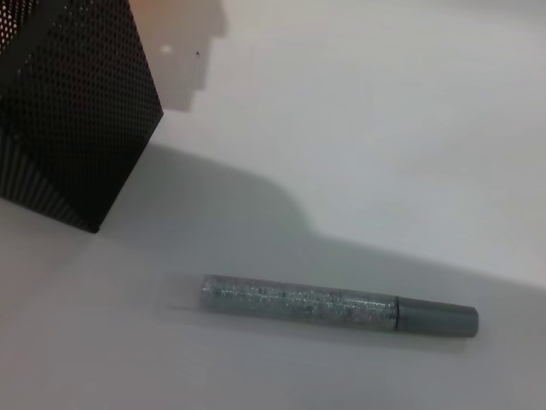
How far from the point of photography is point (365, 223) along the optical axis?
0.804ft

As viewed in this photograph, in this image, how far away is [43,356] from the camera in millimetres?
220

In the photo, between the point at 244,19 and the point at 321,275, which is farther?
the point at 244,19

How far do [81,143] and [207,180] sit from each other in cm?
7.1

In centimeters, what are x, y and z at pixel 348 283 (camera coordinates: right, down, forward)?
(3.6, 3.4, 23.3)

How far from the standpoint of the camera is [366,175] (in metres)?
0.26

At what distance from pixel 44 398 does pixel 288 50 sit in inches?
8.11

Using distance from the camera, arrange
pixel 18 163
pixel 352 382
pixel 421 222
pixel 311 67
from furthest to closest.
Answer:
pixel 311 67, pixel 421 222, pixel 352 382, pixel 18 163

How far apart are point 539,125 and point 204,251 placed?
180 millimetres

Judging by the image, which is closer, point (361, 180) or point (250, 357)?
point (250, 357)

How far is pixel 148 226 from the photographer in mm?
244

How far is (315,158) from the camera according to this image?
259mm

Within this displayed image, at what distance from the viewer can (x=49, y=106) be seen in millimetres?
170

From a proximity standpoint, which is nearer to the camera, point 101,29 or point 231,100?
point 101,29

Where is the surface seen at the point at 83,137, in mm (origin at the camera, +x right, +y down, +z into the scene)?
(-69, -26, 196)

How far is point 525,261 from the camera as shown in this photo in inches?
9.34

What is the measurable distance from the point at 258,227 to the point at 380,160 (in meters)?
0.07

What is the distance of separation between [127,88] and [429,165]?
0.15 metres

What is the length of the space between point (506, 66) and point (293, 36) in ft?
0.38

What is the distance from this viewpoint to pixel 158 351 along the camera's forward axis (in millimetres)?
220

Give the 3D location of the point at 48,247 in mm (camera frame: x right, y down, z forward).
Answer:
(-100, 18, 240)

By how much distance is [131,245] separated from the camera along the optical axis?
24.0cm

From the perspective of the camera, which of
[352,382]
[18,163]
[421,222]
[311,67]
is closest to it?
[18,163]
